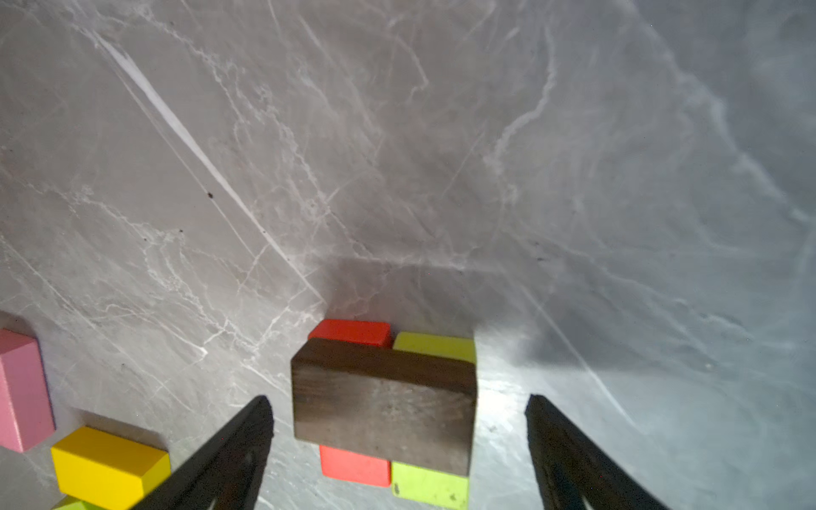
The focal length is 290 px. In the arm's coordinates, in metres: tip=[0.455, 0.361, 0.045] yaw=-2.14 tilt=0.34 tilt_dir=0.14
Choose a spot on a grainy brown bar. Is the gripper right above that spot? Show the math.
Grainy brown bar: pixel (383, 411)
Spot straight below the gripper: (395, 410)
Error right in the picture ≈ -0.002 m
Error up in the picture ≈ 0.003 m
Picture right, in the arm's axes = (cos(yaw), sin(yaw)) = (cos(-2.14), sin(-2.14)) = (-0.539, -0.842)
Picture up, in the arm's axes = (-sin(yaw), cos(yaw)) = (0.842, -0.539)
Move = error right × picture right + error up × picture up = -0.002 × (-0.539, -0.842) + 0.003 × (0.842, -0.539) = (0.004, 0.000) m
Target = tip + move = (0.455, 0.361) + (0.004, 0.000) = (0.459, 0.361) m
Distance to move = √(0.004² + 0.000²) = 0.004 m
Lined up (within 0.02 m)? 0.004 < 0.02, so yes
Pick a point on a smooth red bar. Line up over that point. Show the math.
Smooth red bar: pixel (351, 332)
Spot straight below the gripper: (395, 410)
Error right in the picture ≈ -0.020 m
Error up in the picture ≈ 0.016 m
Picture right, in the arm's axes = (cos(yaw), sin(yaw)) = (cos(-2.14), sin(-2.14)) = (-0.539, -0.842)
Picture up, in the arm's axes = (-sin(yaw), cos(yaw)) = (0.842, -0.539)
Move = error right × picture right + error up × picture up = -0.020 × (-0.539, -0.842) + 0.016 × (0.842, -0.539) = (0.024, 0.008) m
Target = tip + move = (0.455, 0.361) + (0.024, 0.008) = (0.479, 0.369) m
Distance to move = √(0.024² + 0.008²) = 0.025 m
Lined up to begin with (within 0.02 m)? 0.025 ≥ 0.02, so no
